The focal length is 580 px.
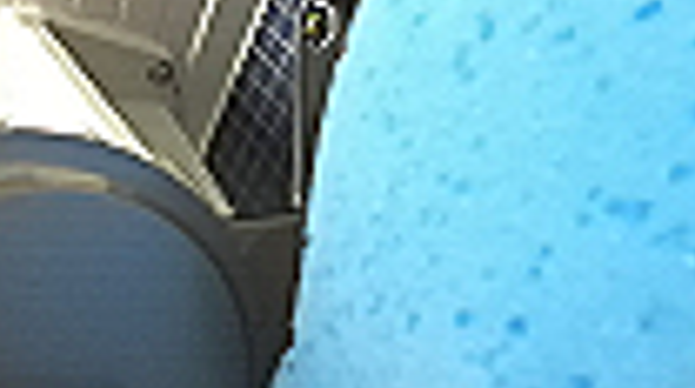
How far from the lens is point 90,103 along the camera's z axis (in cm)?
85.6

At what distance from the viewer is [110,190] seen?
14.1 centimetres

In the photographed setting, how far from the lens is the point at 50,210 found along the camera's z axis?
0.132 m

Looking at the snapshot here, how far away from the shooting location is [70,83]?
34.31 inches

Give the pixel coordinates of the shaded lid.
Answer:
[30,364]

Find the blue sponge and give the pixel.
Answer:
[611,210]

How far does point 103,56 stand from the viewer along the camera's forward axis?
1039 millimetres
